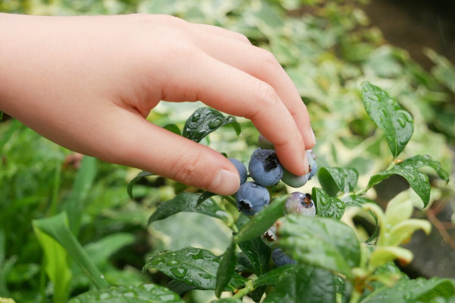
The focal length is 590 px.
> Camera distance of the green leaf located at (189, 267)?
0.236 metres from the camera.
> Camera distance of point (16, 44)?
0.246 metres from the camera.
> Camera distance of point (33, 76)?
0.245 metres from the camera.
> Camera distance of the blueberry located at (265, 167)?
0.244 metres from the camera.
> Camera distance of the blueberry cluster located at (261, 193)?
0.241 metres from the camera.
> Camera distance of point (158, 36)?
0.245 metres from the camera.
